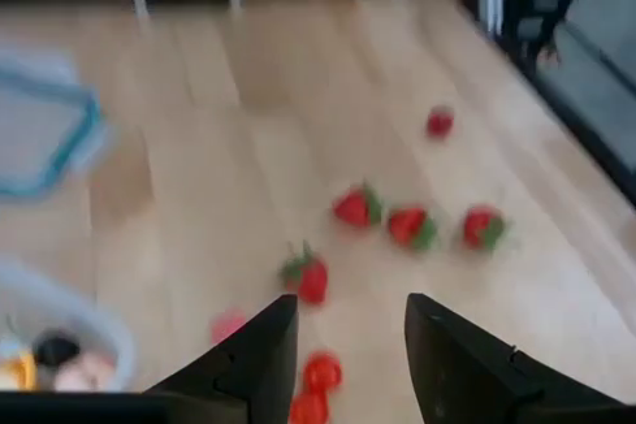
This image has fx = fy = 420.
**whats the distance to the green-capped strawberry at pixel x=414, y=229 from the gripper fingers
Use centimetres.**
22.2 centimetres.

